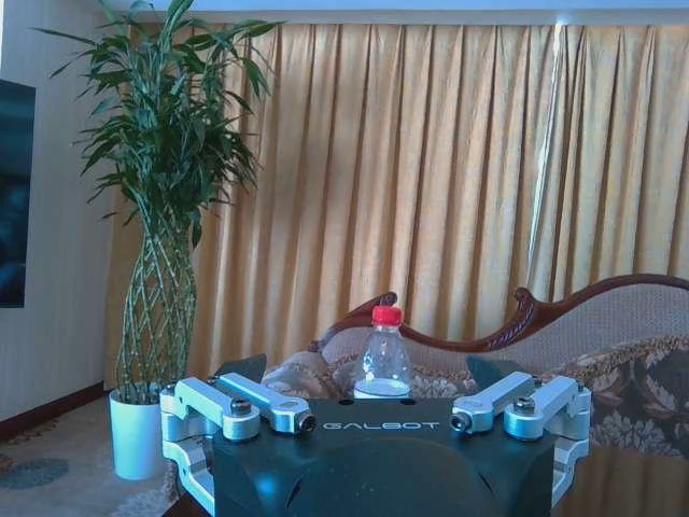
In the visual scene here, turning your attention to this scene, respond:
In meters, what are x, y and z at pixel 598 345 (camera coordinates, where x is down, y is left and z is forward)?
(0.319, -0.991, 1.660)

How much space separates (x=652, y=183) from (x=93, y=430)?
3241 millimetres

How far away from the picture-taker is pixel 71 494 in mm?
1698

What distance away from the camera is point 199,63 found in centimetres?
194.1

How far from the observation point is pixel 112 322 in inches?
106.08

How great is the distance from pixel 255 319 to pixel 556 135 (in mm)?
1973

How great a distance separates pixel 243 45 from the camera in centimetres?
249.8

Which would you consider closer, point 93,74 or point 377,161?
point 93,74

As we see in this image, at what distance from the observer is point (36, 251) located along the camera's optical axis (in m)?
2.17

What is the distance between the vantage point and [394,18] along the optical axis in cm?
233.6

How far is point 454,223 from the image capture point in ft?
7.76

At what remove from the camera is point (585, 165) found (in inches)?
89.25

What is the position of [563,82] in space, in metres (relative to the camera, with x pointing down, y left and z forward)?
(-0.975, -1.162, 2.253)

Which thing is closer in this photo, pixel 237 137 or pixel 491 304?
pixel 237 137

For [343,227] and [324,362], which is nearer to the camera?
[324,362]

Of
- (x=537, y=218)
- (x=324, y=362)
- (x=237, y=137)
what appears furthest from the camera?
(x=537, y=218)

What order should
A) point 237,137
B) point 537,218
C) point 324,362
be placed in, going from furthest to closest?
1. point 537,218
2. point 237,137
3. point 324,362

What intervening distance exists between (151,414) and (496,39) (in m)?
2.55

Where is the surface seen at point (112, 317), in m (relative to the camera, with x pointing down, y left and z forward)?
(0.338, 1.497, 2.693)

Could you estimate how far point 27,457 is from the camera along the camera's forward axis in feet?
6.34

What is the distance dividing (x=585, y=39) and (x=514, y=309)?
150.1 centimetres

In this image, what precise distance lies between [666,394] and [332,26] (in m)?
2.40

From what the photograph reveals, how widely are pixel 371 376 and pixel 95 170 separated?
2.60 m
